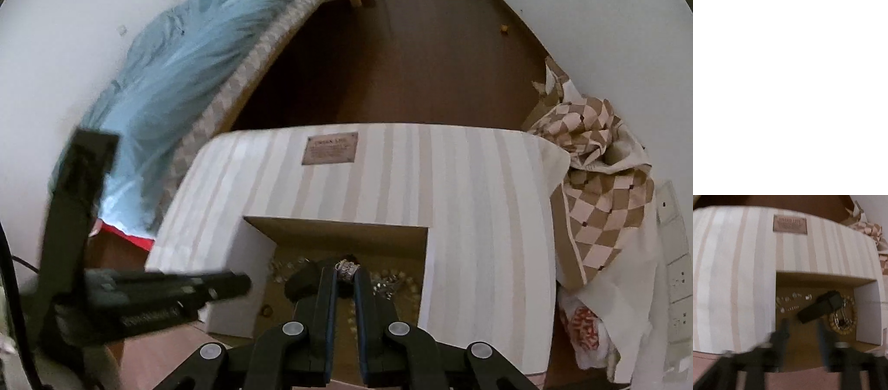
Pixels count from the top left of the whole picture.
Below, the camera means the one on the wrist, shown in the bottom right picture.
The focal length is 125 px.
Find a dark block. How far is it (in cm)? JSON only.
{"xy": [819, 307], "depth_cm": 17.5}
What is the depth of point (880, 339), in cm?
17.1
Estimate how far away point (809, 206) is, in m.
0.873
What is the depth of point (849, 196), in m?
0.990
